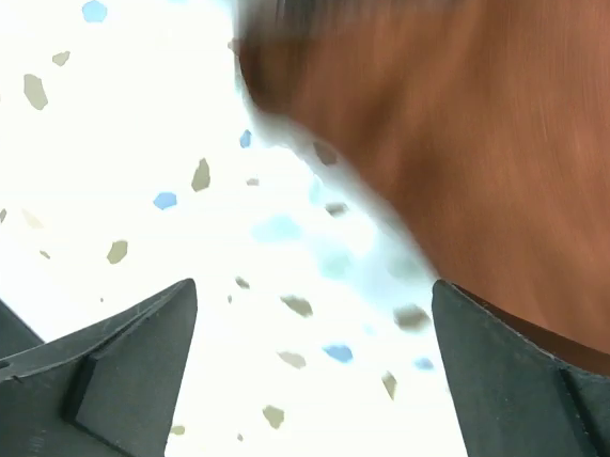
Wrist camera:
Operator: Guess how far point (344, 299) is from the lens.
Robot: Roughly 0.208 m
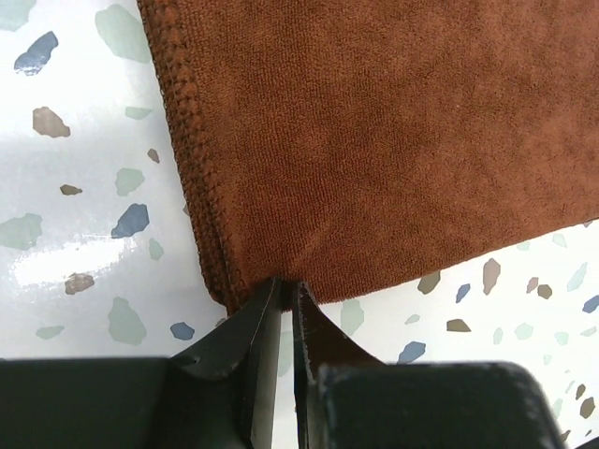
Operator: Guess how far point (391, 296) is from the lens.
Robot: Roughly 0.177 m
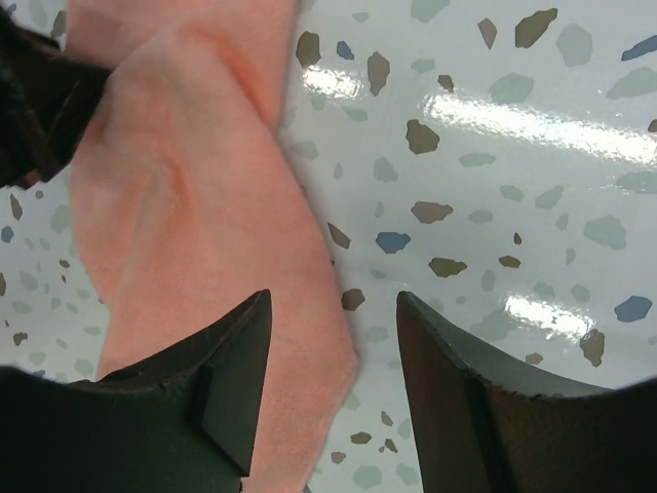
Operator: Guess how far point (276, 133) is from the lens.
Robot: Roughly 0.230 m
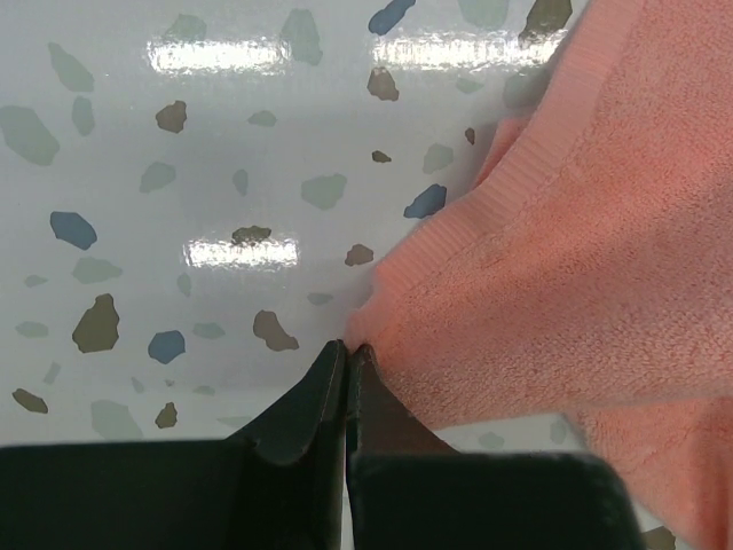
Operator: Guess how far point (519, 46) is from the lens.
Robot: Roughly 0.135 m
